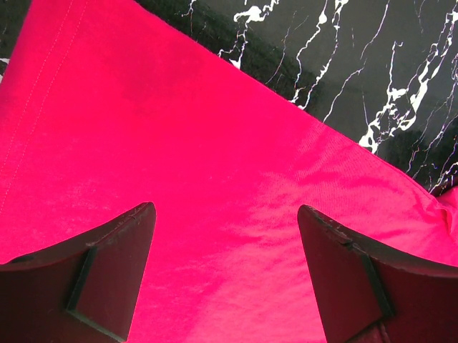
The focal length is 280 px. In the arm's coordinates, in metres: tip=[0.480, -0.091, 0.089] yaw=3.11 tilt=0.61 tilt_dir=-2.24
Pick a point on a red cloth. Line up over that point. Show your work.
Red cloth: at (123, 116)
Going straight down, the gripper lands at: (190, 165)
Gap right in the image ≈ -0.043 m
Gap up in the image ≈ 0.041 m
Image right, in the arm's axes = (cos(yaw), sin(yaw)) = (cos(3.11), sin(3.11)) = (-1.000, 0.032)
Image up, in the arm's axes = (-sin(yaw), cos(yaw)) = (-0.032, -1.000)
Move = gap right · image right + gap up · image up = -0.043 · (-1.000, 0.032) + 0.041 · (-0.032, -1.000) = (0.042, -0.042) m
Goal = tip + move = (0.480, -0.091) + (0.042, -0.042) = (0.522, -0.133) m
Distance to move = √(0.042² + (-0.042)²) = 0.059 m
Lined up before moving (within 0.02 m)? 0.059 ≥ 0.02, so no
